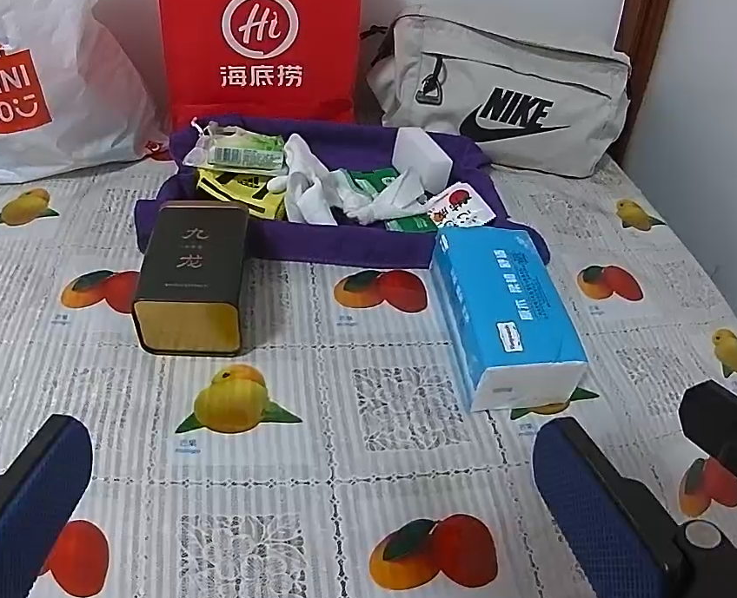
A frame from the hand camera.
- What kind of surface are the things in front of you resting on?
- They are on a table covered with a pale, fruit-patterned tablecloth.
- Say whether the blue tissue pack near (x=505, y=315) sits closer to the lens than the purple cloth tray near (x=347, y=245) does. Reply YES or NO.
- YES
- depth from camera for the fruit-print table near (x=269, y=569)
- 292 millimeters
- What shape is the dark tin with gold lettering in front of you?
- A rectangular box with rounded corners
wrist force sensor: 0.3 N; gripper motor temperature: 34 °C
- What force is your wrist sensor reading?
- 0.3 N
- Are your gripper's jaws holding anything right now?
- No, there is nothing between the jaws.
